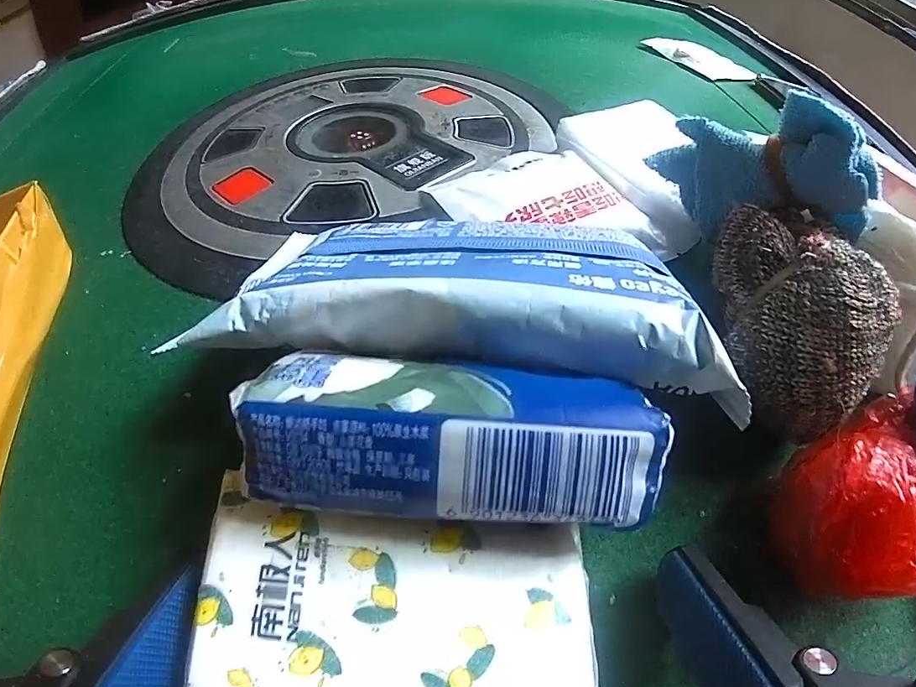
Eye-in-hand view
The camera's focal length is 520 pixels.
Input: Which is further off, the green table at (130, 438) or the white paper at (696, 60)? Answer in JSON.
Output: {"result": "white paper"}
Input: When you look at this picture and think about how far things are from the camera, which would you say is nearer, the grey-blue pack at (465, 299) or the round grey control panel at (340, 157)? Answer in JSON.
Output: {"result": "grey-blue pack"}
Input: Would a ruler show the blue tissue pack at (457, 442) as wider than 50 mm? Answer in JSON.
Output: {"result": false}
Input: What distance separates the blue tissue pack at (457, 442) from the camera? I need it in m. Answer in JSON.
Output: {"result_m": 0.083}
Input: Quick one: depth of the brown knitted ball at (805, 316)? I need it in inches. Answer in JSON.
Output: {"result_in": 4.0}
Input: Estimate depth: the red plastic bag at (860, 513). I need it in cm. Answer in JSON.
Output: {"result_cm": 8.0}
